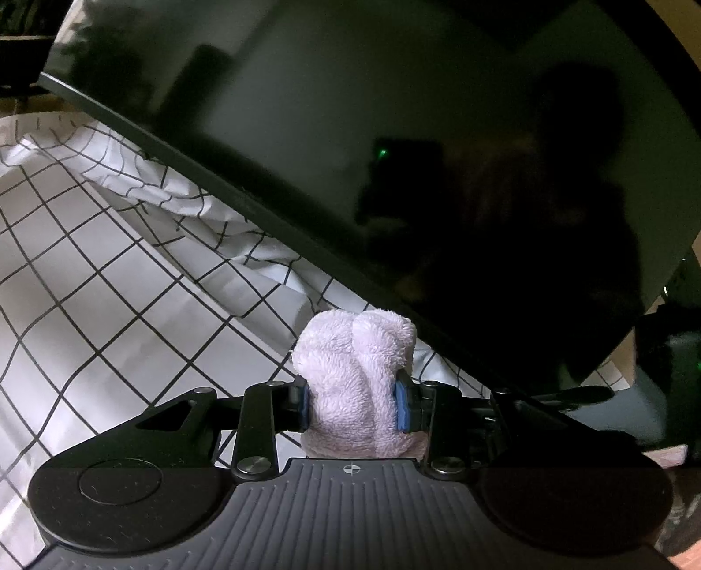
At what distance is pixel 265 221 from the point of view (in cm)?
26.1

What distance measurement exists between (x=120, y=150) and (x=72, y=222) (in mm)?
147

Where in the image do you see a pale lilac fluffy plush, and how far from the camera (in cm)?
[356,351], 12.4 cm

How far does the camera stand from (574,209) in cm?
20.8

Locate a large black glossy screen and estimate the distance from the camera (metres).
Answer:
(394, 131), 0.215 metres

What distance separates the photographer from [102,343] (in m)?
0.162

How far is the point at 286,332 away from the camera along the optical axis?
0.928 ft

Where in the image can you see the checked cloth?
(85,285)

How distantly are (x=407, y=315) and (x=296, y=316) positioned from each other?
0.329 ft

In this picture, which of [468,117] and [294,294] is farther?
[294,294]

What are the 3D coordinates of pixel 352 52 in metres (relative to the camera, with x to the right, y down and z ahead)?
(0.002, -0.167, 0.195)

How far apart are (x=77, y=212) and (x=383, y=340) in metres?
0.260

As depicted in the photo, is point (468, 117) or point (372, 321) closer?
point (372, 321)

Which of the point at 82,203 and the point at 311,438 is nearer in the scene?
the point at 311,438

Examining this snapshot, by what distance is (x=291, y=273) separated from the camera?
12.85 inches

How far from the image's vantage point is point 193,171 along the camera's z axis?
0.252 meters

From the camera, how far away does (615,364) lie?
379 millimetres

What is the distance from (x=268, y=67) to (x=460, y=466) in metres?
0.267

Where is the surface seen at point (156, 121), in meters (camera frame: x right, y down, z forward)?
(-0.177, -0.152, 0.237)

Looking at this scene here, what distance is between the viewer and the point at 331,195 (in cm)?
24.3
